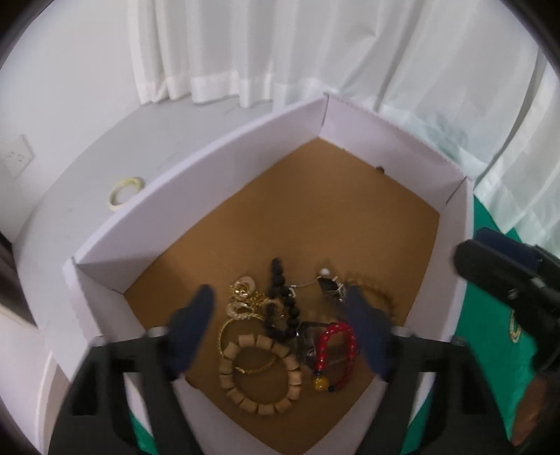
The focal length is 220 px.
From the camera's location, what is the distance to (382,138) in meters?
0.328

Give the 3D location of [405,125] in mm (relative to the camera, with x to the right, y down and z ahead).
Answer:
(301, -252, 400)

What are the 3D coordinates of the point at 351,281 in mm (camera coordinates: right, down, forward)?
(92, 62, 253)

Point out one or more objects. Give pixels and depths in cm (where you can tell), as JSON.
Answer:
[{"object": "black bead strand", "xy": [284, 294]}, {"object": "wooden bead bracelet", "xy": [261, 376]}, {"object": "red bead bracelet", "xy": [336, 350]}, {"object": "white cardboard box", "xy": [196, 196], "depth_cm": 25.2}, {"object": "tape roll", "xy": [125, 193], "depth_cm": 32.9}, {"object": "white table", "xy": [88, 175]}]

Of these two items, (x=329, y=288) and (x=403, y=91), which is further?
(x=403, y=91)

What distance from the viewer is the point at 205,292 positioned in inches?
3.85

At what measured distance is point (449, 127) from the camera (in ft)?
1.074

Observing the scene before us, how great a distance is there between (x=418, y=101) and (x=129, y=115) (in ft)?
2.771

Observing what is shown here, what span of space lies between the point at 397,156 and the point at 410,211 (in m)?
0.102

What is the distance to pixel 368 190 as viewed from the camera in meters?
0.342

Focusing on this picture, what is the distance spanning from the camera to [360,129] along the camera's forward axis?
1.137 ft

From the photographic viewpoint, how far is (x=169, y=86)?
521mm

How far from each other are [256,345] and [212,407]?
0.088 m

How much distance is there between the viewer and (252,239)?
277 millimetres

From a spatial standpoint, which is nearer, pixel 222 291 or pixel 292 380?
pixel 292 380

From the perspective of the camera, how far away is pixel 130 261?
210 mm

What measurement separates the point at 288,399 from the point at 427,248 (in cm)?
29.5

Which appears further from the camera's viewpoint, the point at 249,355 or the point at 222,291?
the point at 222,291
